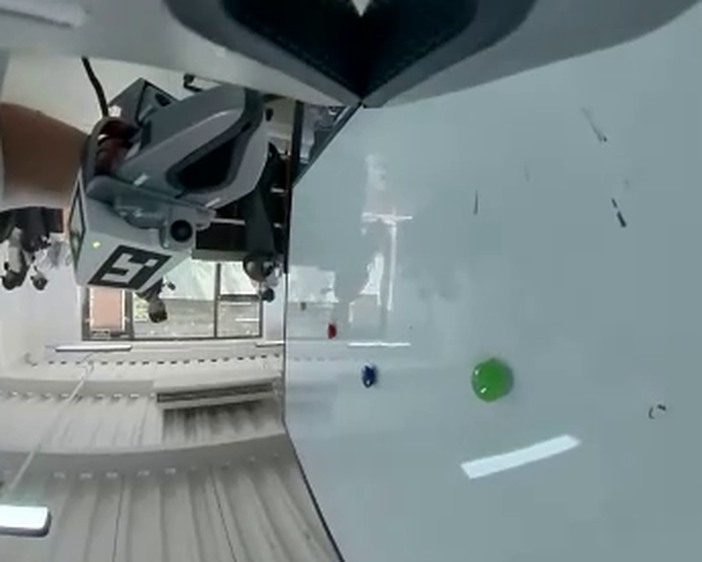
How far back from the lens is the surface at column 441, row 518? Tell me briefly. About 28.0 centimetres from the camera.
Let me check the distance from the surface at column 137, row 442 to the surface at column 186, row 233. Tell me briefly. ~359.0 centimetres
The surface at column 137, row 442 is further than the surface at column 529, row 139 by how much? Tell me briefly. Close to 245.1 centimetres.
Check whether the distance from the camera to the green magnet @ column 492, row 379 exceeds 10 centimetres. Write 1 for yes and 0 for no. 1
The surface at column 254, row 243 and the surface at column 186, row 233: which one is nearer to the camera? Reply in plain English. The surface at column 186, row 233, by the look of it.
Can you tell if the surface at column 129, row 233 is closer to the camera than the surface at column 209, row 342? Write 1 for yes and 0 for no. 1
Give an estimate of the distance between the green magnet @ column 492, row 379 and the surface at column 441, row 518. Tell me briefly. Looks like 18.9 centimetres.
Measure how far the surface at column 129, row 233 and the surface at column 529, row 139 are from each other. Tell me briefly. 30.0 centimetres or so.
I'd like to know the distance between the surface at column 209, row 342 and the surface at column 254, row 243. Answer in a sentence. My estimate is 417.3 centimetres.
